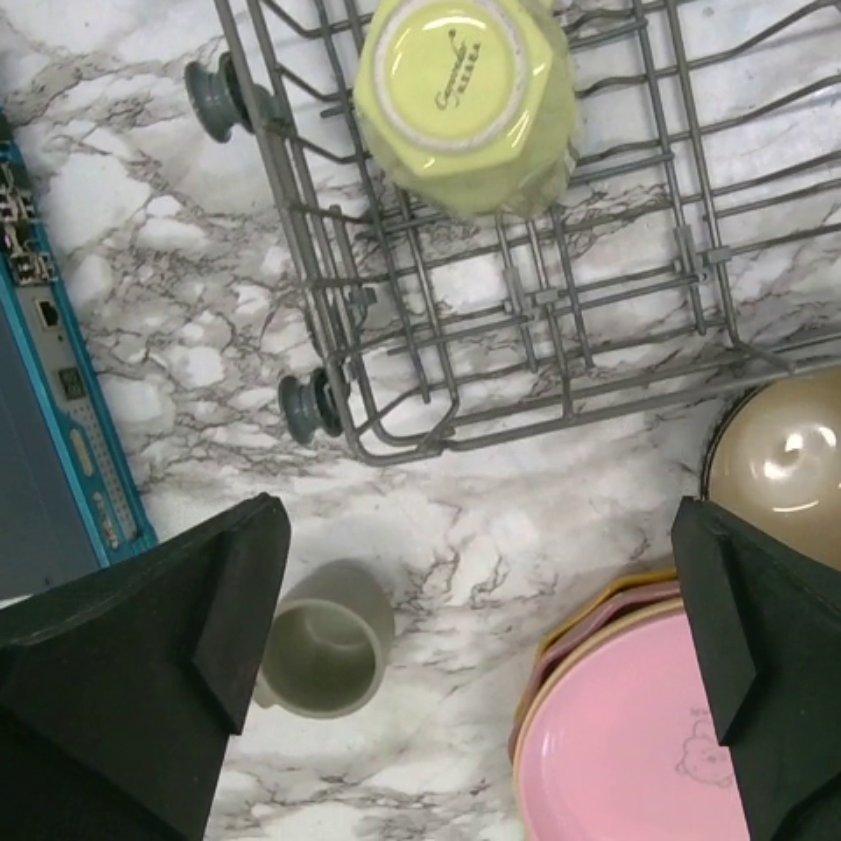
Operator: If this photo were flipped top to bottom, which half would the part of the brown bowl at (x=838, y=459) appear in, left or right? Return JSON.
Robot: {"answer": "right"}
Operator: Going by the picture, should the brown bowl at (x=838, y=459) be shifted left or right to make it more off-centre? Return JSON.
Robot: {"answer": "right"}
